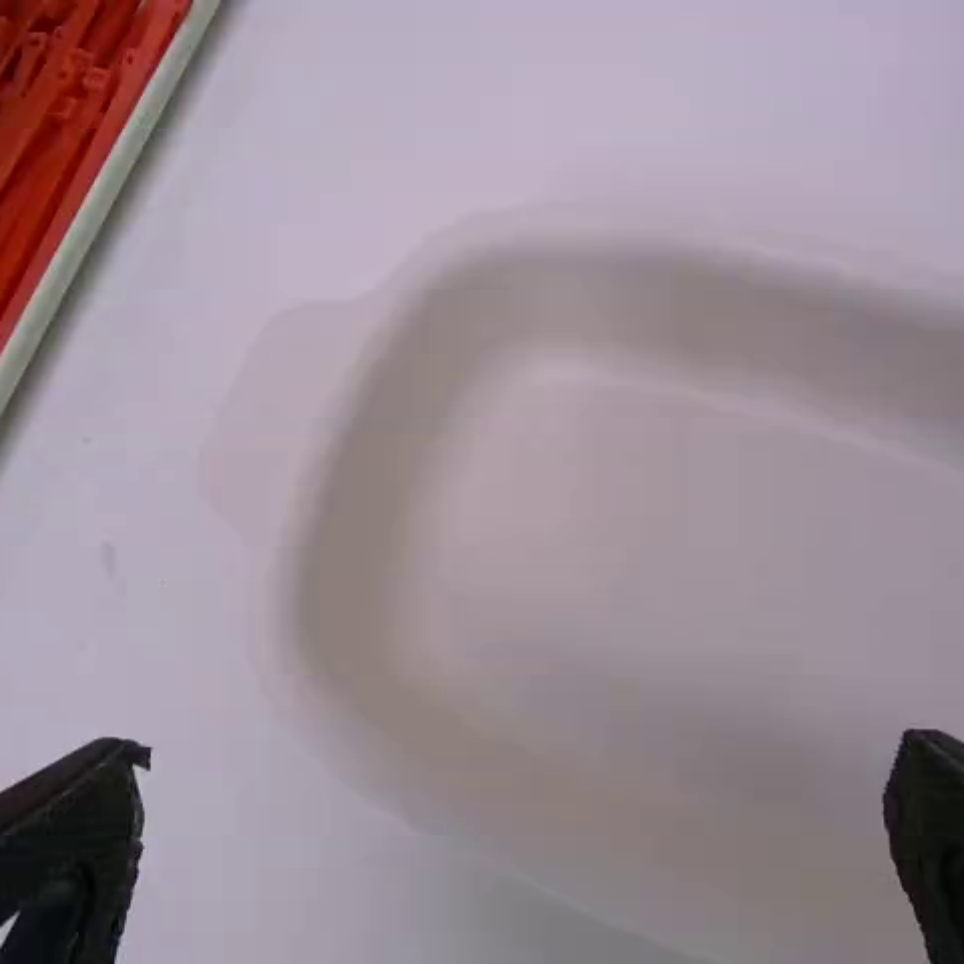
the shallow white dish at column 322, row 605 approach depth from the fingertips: 8.3 centimeters
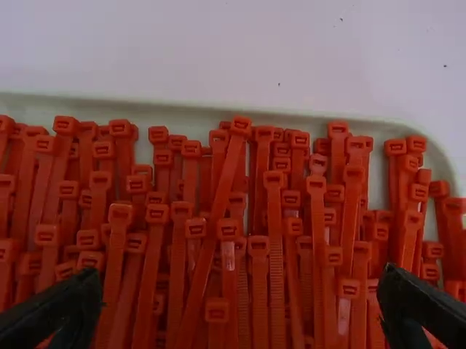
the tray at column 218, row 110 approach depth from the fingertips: 7.5 centimeters
